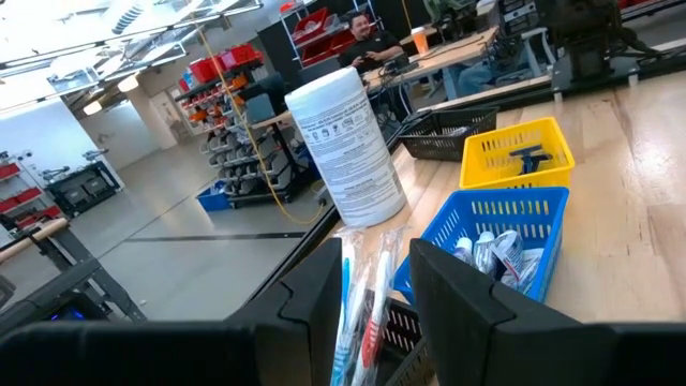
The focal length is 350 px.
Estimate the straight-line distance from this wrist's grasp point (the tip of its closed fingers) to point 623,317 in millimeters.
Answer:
246

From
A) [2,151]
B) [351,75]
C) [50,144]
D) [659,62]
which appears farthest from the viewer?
[50,144]

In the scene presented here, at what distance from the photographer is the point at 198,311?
6.813ft

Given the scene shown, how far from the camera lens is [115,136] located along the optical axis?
4618 mm

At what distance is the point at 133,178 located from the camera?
16.275 ft

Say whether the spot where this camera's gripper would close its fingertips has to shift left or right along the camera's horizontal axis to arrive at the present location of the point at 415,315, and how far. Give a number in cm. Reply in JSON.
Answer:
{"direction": "right", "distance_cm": 4.3}

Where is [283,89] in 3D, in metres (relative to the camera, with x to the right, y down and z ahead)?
(-0.476, -0.816, 2.655)

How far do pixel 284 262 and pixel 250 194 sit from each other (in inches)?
119.99

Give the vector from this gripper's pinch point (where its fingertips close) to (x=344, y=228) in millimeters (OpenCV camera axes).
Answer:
(-12, 31, 424)

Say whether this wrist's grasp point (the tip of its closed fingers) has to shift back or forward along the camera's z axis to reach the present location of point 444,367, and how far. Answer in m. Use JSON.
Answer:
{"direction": "back", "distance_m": 0.027}

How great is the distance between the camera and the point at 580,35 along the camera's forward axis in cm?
58.0

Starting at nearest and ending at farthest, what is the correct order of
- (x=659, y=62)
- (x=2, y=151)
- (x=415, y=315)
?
(x=415, y=315) → (x=659, y=62) → (x=2, y=151)

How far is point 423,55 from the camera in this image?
2280 millimetres

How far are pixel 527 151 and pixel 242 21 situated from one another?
4.65 m

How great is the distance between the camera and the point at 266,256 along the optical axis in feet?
7.79

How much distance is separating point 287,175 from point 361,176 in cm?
278.2

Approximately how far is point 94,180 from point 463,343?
18.509 feet

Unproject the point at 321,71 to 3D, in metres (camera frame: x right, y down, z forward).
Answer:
(-0.205, -1.035, 2.874)

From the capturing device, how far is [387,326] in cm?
29.6

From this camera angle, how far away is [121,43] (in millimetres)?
4318

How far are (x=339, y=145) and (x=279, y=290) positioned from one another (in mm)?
396

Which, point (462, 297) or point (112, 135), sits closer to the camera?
point (462, 297)

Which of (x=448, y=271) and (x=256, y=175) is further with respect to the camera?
(x=256, y=175)

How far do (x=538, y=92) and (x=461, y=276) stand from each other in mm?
714

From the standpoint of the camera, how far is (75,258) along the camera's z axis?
2108 mm

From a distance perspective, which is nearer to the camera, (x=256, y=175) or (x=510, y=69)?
(x=510, y=69)

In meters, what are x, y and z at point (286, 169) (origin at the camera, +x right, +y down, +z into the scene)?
(-0.542, -0.240, 3.197)
